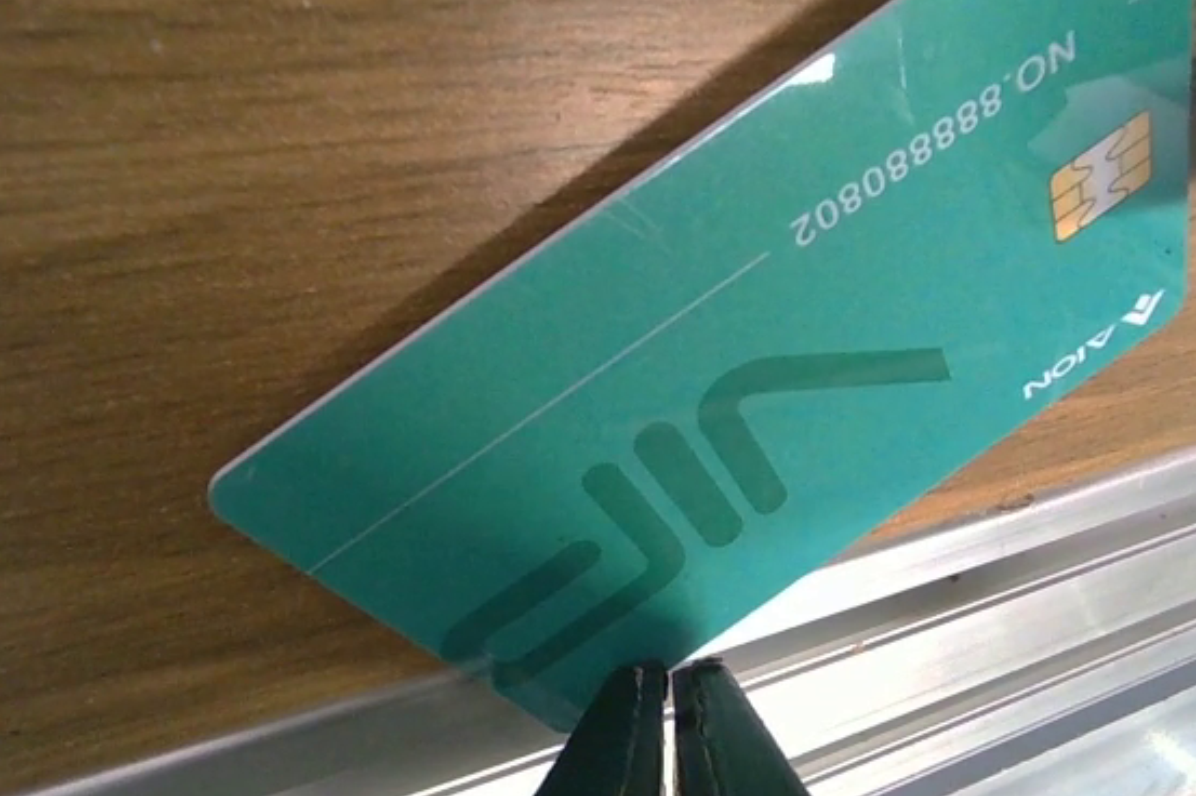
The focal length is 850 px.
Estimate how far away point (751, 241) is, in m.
0.07
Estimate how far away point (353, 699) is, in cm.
8.0
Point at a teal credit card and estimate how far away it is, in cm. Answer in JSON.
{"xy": [931, 230], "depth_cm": 7.3}
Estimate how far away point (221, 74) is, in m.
0.05
